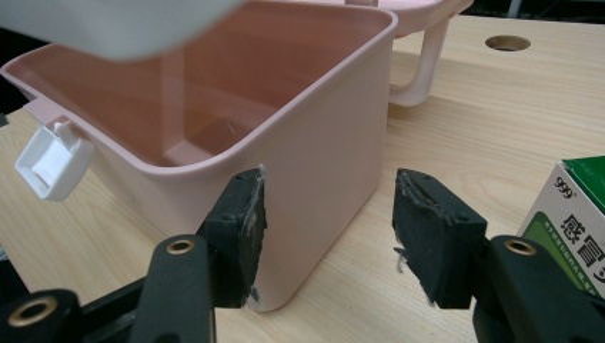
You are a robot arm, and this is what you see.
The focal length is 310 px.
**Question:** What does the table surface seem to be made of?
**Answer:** It seems to be made of light-coloured wood or a wood-look laminate.

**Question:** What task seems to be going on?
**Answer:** The gripper may be about to pick up the green and white carton, perhaps to put it in the pink container.

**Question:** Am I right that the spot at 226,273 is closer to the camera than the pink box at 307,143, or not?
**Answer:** Yes

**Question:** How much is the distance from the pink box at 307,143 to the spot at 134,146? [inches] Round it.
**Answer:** 9 inches

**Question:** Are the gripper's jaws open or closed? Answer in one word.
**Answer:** Open

